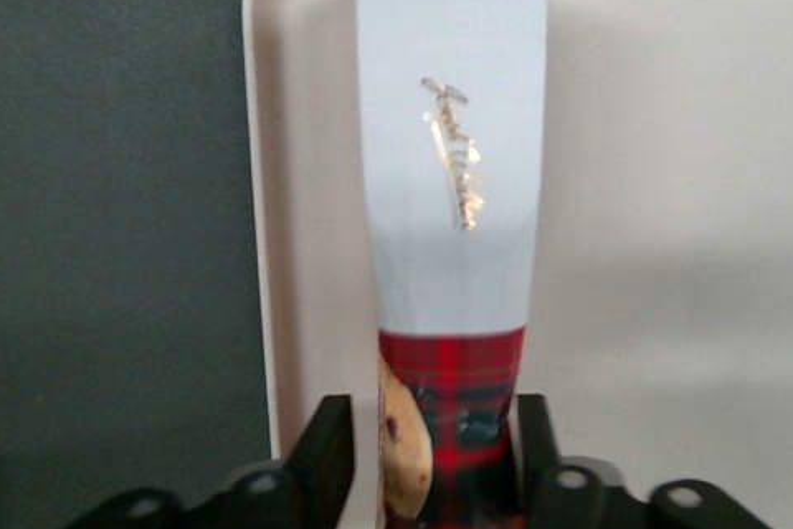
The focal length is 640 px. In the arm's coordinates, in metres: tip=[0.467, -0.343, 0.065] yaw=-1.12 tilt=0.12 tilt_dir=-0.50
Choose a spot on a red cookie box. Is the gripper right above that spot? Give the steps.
Red cookie box: at (450, 204)
Going straight down, the gripper lands at: (426, 417)
Offset right in the picture ≈ 0.005 m
Offset up in the picture ≈ 0.056 m
Picture right, in the arm's axes = (cos(yaw), sin(yaw)) = (cos(-1.12), sin(-1.12)) = (0.436, -0.900)
Picture up, in the arm's axes = (-sin(yaw), cos(yaw)) = (0.900, 0.436)
Move = offset right · picture right + offset up · picture up = 0.005 · (0.436, -0.900) + 0.056 · (0.900, 0.436) = (0.053, 0.020) m
Target = tip + move = (0.467, -0.343) + (0.053, 0.020) = (0.520, -0.323) m
Distance to move = √(0.053² + 0.020²) = 0.057 m
Lined up (within 0.02 m)? 0.057 ≥ 0.02, so no
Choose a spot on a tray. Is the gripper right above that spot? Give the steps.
Tray: at (767, 220)
Going straight down, the gripper lands at: (426, 417)
Offset right in the picture ≈ 0.130 m
Offset up in the picture ≈ 0.041 m
Picture right, in the arm's axes = (cos(yaw), sin(yaw)) = (cos(-1.12), sin(-1.12)) = (0.436, -0.900)
Picture up, in the arm's axes = (-sin(yaw), cos(yaw)) = (0.900, 0.436)
Move = offset right · picture right + offset up · picture up = 0.130 · (0.436, -0.900) + 0.041 · (0.900, 0.436) = (0.094, -0.099) m
Target = tip + move = (0.467, -0.343) + (0.094, -0.099) = (0.561, -0.442) m
Distance to move = √(0.094² + (-0.099)²) = 0.137 m
Lined up (within 0.02 m)? 0.137 ≥ 0.02, so no
